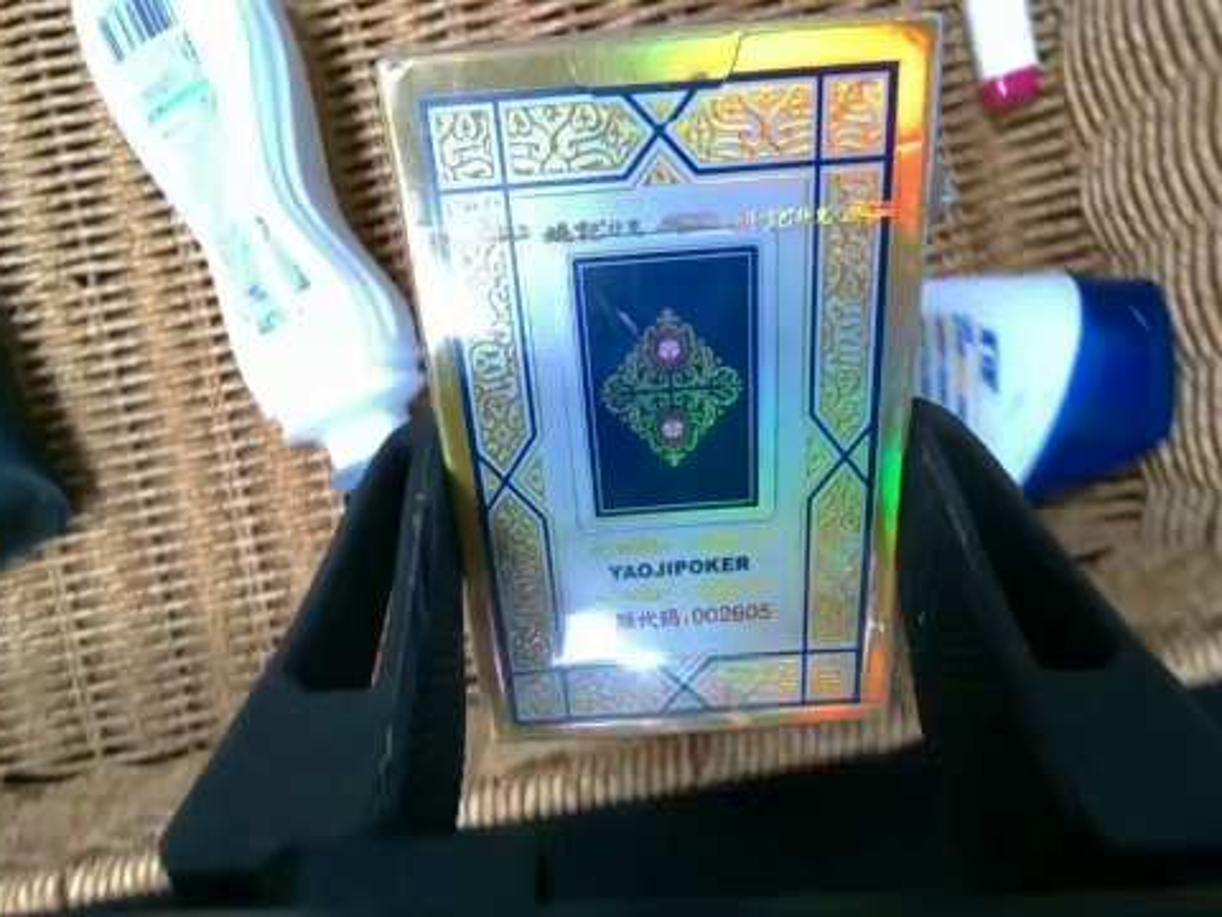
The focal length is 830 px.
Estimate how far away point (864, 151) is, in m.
0.09
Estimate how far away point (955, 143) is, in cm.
21.5
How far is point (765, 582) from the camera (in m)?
0.12
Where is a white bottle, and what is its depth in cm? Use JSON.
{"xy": [1042, 347], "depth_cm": 18.1}
